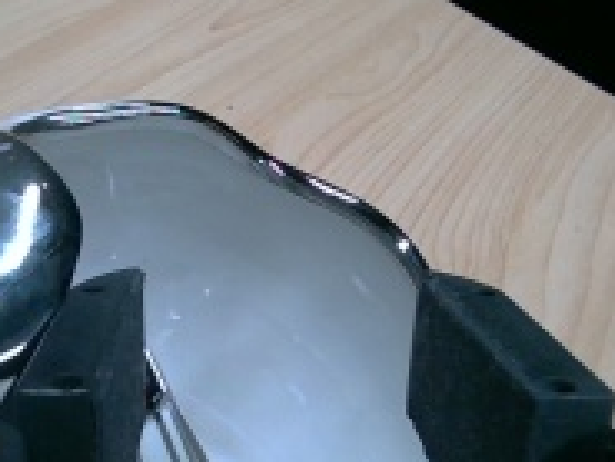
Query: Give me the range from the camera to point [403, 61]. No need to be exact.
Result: 14 in
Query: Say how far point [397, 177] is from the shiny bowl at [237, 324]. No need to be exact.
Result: 6 in
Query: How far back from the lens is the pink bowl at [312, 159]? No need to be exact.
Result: No pink bowl visible
